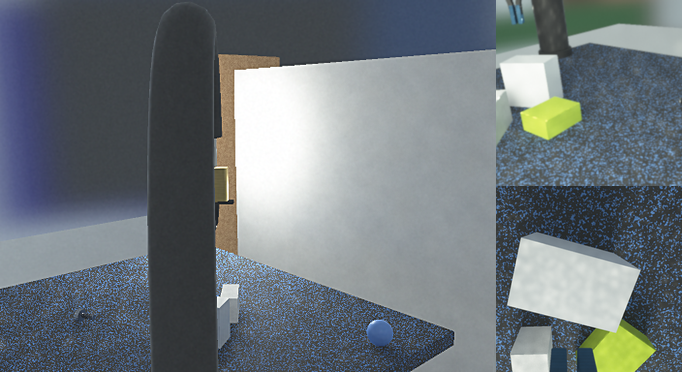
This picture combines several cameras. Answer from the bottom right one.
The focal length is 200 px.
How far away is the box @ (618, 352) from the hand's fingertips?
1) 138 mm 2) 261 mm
1)
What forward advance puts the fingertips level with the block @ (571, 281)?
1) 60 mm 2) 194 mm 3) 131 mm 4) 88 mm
1)
